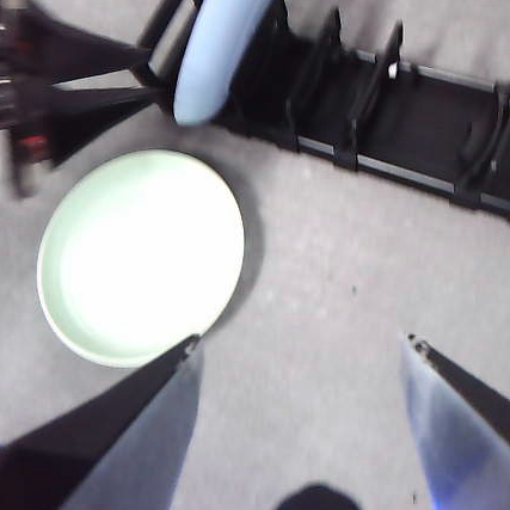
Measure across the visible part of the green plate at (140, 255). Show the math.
Actual span ≈ 19.7 cm
Opposite edges: (42, 305), (237, 206)
Span in pixels = √((237 - 42)² + (305 - 206)²) = 219 px
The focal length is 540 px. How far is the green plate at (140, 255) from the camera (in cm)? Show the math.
Distance from the camera = focal length × actual span / span in pixels = 540 × 19.7 / 219 = 48.6 cm
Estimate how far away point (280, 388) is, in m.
0.455
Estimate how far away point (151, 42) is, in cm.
50.5
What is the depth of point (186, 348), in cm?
11.7
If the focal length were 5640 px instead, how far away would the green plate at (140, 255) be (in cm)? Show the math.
Distance from the camera = focal length × actual span / span in pixels = 5640 × 19.7 / 219 = 507.3 cm
